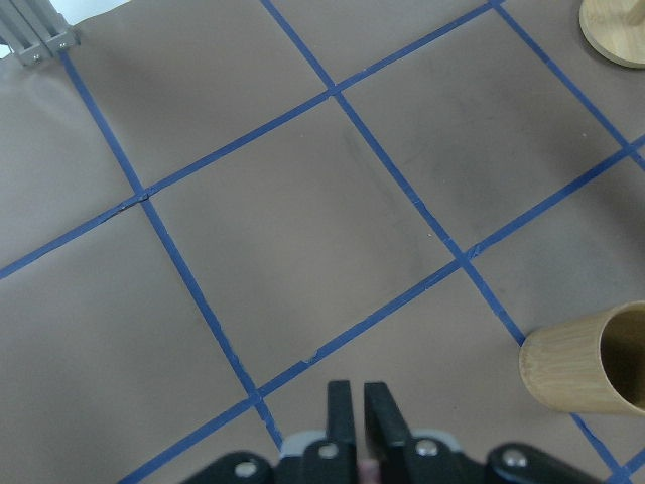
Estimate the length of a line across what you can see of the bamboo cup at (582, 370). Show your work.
True span ≈ 7.9 cm
Opposite edges: (582, 317), (582, 411)
Apparent span = 411 - 317 = 94 px
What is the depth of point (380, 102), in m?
0.531
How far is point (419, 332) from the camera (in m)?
0.454
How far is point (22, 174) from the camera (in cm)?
49.4
